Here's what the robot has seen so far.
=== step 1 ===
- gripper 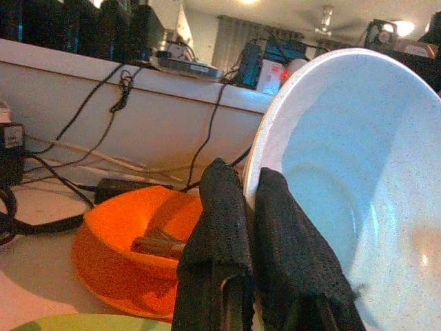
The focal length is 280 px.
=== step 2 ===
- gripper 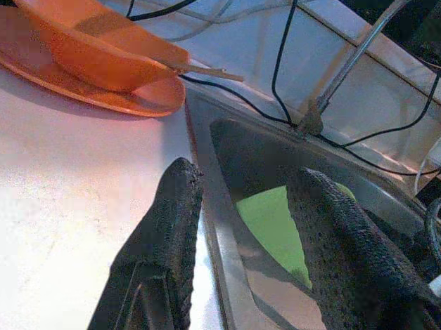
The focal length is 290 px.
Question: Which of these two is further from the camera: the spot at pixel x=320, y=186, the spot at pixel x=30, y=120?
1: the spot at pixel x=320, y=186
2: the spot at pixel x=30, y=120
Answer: 2

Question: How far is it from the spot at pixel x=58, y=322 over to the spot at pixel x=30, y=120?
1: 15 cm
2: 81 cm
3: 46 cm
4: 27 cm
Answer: 1

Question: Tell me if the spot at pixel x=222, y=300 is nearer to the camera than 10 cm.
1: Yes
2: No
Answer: 2

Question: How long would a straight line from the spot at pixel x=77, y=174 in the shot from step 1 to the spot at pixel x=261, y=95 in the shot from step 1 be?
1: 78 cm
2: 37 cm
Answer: 2

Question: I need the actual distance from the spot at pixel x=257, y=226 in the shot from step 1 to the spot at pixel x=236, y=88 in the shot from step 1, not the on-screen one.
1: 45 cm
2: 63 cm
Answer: 1

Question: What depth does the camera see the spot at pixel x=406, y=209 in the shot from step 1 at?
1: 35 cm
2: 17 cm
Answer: 2

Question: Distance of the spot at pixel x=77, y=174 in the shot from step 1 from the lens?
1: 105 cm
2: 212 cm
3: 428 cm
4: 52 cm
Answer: 4

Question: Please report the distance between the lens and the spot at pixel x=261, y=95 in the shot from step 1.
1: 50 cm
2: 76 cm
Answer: 1

